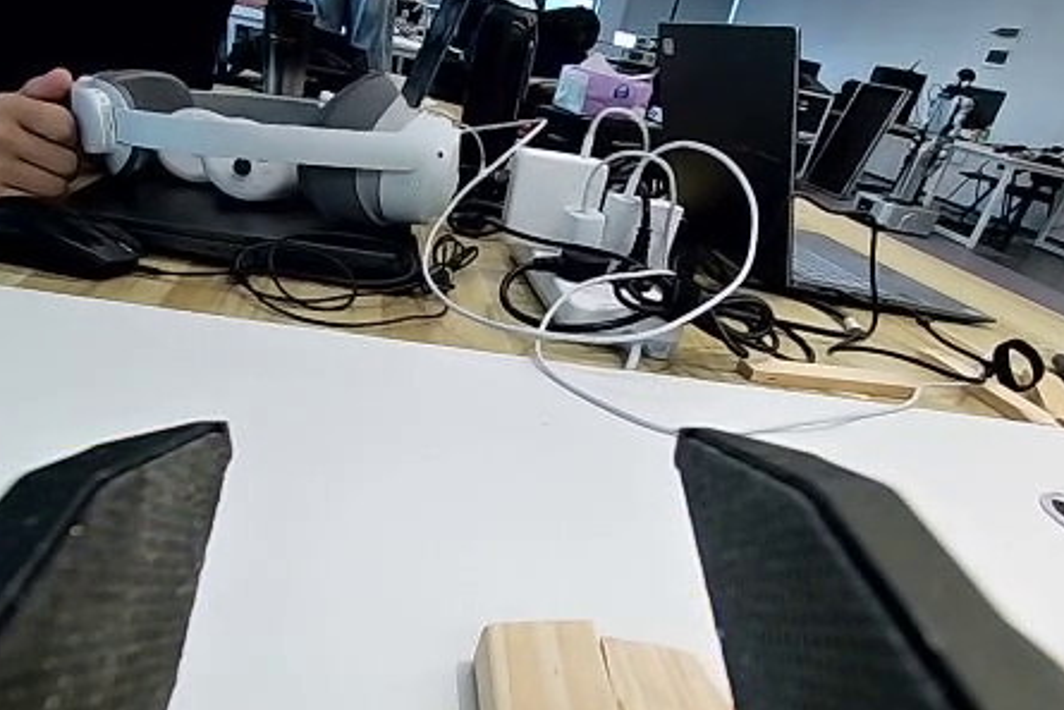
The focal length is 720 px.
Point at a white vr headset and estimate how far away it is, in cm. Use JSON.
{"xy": [371, 156], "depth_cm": 53.2}
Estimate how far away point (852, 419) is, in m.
0.497
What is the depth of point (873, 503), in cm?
6.8
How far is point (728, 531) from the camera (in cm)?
8.4
